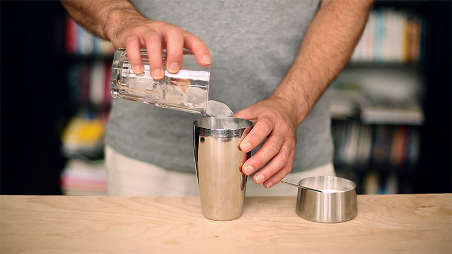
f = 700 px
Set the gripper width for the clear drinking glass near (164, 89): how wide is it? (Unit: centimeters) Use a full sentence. The clear drinking glass near (164, 89) is approximately 8 centimeters in width.
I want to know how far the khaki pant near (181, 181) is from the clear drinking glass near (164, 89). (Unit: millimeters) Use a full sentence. The distance separating the khaki pant near (181, 181) and the clear drinking glass near (164, 89) is roughly 329 millimeters.
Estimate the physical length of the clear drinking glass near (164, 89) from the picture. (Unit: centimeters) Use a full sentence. The longest visible dimension of the clear drinking glass near (164, 89) is 14 centimeters.
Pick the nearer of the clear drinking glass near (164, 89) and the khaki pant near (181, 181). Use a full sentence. For the clear drinking glass near (164, 89) versus the khaki pant near (181, 181), closer to the camera is the clear drinking glass.
